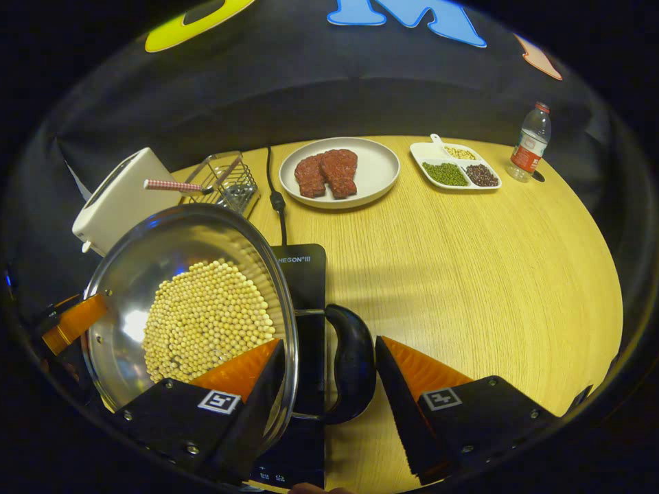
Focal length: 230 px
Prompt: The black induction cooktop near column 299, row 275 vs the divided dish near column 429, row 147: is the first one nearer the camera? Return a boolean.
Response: True

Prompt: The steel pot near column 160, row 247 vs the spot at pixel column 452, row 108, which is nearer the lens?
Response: The steel pot near column 160, row 247.

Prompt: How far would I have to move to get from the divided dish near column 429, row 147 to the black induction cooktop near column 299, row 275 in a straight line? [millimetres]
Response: 393 mm.

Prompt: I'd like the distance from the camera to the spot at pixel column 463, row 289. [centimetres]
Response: 22.0 cm.

